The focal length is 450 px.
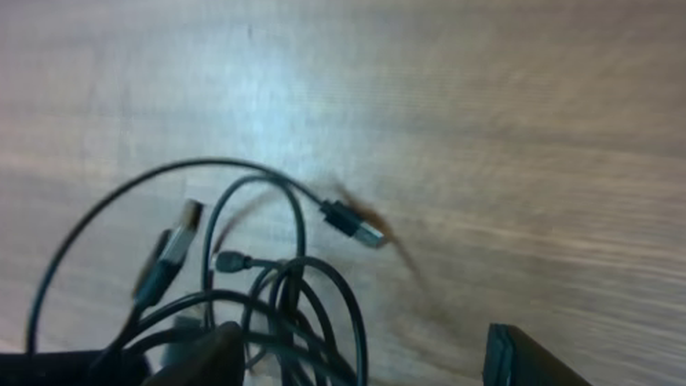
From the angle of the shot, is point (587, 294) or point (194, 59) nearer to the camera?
point (587, 294)

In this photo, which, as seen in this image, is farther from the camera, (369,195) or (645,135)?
(369,195)

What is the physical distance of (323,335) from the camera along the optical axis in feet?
0.80

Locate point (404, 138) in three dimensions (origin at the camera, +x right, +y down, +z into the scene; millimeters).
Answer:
(32, -28, 229)

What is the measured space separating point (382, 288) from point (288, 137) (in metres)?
0.10

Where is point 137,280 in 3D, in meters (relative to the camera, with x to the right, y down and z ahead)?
(-0.136, 0.058, 0.307)

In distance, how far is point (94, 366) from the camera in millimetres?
141

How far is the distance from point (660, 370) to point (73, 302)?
36.0cm

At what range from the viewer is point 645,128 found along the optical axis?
7.11 inches

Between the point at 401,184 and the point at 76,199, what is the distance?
25.1 centimetres

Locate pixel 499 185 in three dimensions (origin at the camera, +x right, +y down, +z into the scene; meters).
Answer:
(0.074, -0.004, 0.207)

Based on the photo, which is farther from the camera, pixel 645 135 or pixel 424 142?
pixel 424 142

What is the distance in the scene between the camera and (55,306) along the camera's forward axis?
1.121 feet

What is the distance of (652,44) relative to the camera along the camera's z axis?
18.1 cm

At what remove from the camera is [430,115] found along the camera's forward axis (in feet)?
0.73

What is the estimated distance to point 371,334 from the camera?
0.760ft

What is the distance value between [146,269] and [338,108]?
169mm

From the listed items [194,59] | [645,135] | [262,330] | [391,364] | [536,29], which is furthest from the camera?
[194,59]

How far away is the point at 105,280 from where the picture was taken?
0.32 metres

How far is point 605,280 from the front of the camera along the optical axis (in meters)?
0.18

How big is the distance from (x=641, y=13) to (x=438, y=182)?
116mm

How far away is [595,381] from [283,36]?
239mm

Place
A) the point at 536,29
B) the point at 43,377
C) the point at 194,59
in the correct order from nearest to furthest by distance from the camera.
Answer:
the point at 43,377 < the point at 536,29 < the point at 194,59
